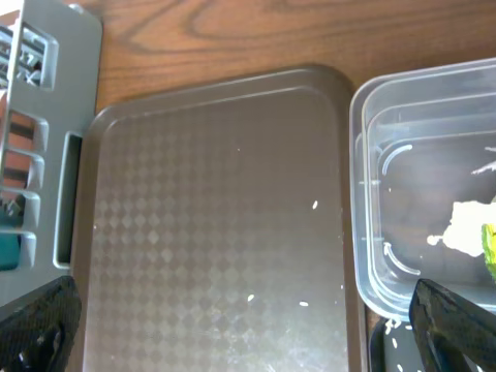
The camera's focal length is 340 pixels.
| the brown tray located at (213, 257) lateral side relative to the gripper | left |
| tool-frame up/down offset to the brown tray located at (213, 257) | 12.4 cm down |
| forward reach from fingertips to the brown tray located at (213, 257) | 18.9 cm |
